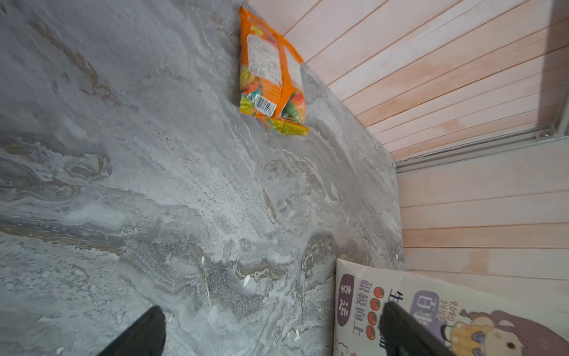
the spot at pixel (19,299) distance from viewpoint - 12.8 centimetres
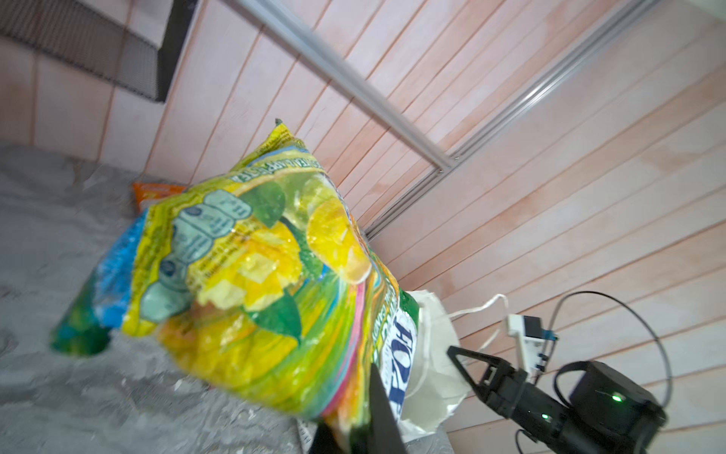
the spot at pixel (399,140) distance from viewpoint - 68.2 centimetres
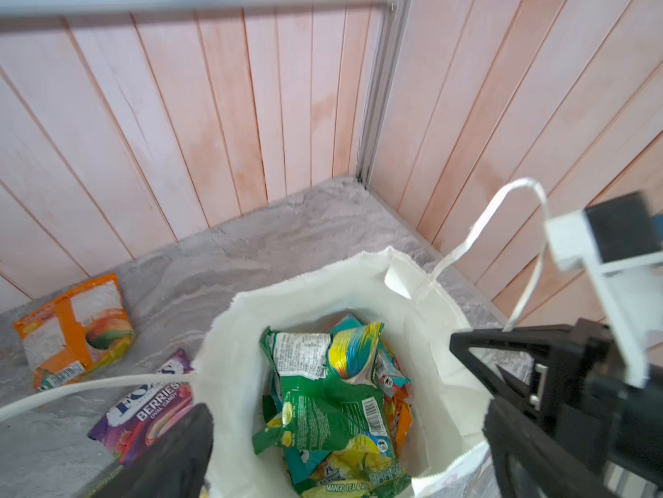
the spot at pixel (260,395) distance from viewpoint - 31.0 centimetres
